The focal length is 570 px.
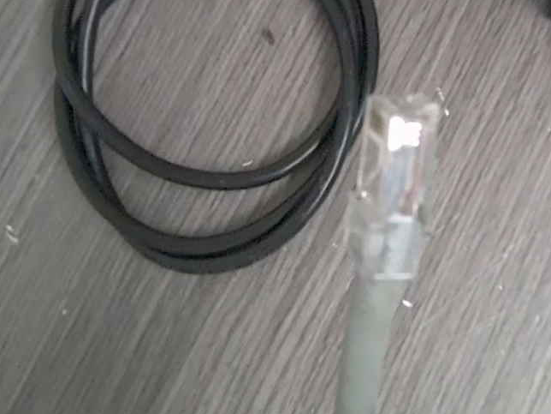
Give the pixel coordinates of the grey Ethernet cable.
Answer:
(360,374)

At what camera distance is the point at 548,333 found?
6.52 inches

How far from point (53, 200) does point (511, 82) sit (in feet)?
0.488

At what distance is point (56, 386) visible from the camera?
189 mm

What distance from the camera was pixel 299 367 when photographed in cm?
17.7

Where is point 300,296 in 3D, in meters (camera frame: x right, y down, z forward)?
(0.009, 0.025, 0.178)

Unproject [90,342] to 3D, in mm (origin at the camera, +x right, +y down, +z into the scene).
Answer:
(-55, 38, 188)

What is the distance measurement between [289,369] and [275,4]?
107mm

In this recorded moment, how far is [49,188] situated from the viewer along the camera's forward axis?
193 mm

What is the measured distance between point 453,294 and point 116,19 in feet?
0.445

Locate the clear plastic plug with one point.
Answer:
[395,166]

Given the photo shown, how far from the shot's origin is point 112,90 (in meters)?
0.191

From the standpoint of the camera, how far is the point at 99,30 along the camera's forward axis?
19.3 centimetres

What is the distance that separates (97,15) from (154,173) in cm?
5.1

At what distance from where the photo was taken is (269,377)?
178mm

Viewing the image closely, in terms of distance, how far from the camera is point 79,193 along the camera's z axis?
19.1 centimetres

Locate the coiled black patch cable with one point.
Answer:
(211, 53)
